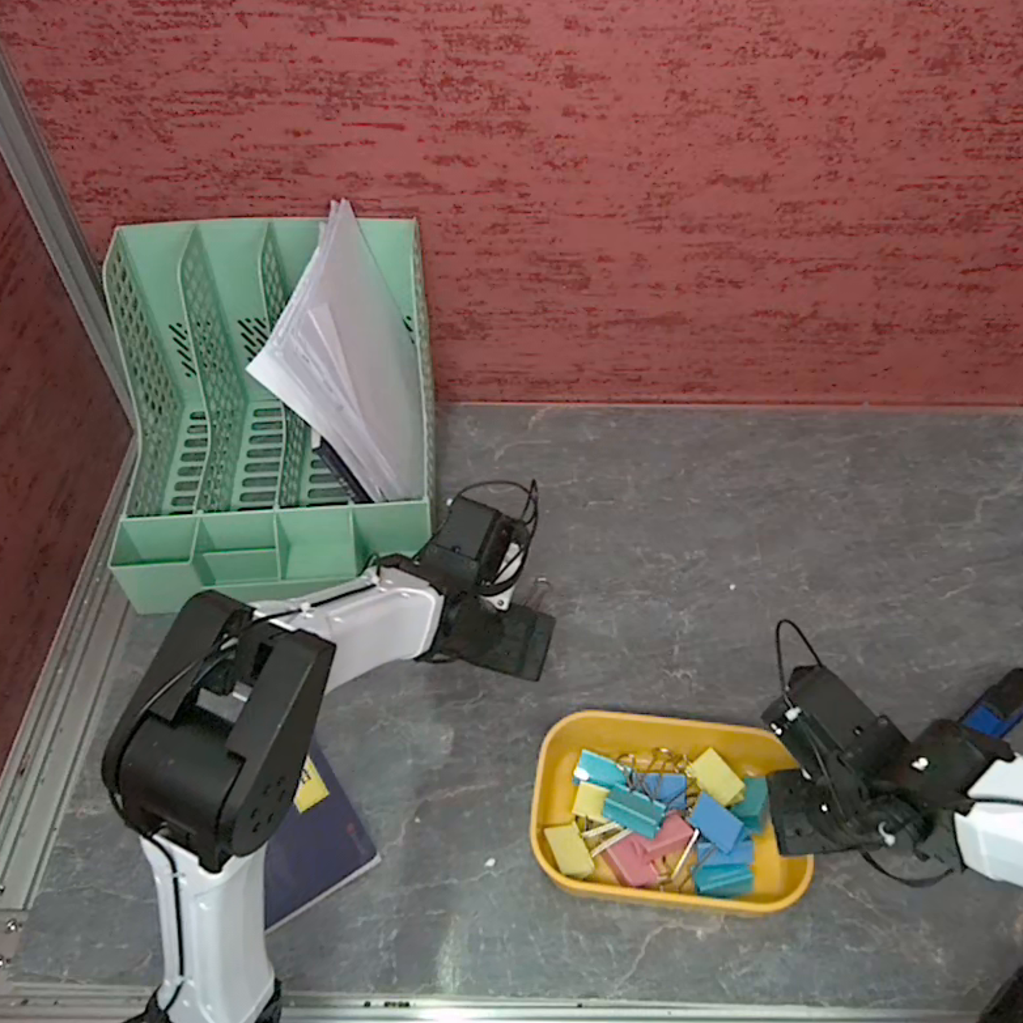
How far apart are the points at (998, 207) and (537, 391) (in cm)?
58.2
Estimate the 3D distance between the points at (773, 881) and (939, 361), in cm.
69.6
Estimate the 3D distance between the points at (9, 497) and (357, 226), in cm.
46.3
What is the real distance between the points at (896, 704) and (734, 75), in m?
0.654
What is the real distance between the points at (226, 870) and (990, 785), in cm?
45.3
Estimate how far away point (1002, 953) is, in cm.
82.6
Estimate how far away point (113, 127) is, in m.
0.972
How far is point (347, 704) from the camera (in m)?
0.968
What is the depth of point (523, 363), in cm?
122.0
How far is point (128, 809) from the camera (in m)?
0.536
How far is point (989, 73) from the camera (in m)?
0.922
